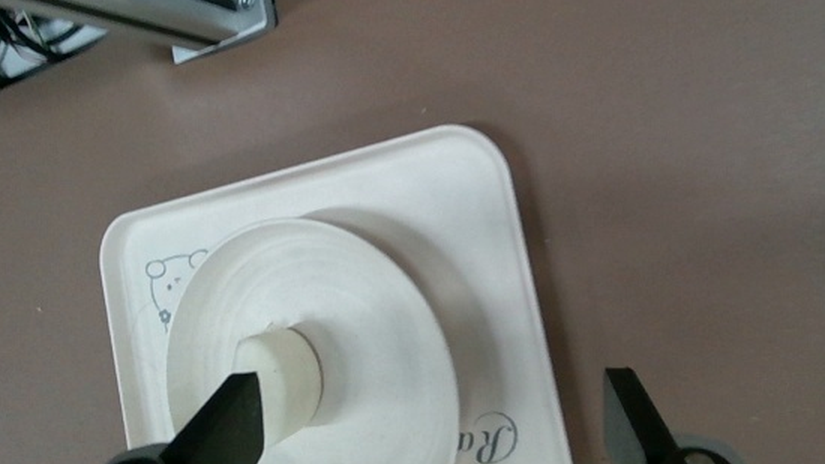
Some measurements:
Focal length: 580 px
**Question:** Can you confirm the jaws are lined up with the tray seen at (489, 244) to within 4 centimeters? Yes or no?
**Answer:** yes

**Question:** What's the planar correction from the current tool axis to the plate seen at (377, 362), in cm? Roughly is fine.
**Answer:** left 4; down 7

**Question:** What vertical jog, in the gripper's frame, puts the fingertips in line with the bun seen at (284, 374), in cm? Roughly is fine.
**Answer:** down 8

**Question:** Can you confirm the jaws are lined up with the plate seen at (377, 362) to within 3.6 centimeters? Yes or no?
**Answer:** no

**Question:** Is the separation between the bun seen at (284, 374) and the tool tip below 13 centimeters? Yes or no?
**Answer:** no

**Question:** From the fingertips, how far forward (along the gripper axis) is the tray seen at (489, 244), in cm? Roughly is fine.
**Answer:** 15

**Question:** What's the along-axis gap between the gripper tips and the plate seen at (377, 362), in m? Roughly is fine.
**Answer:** 0.17

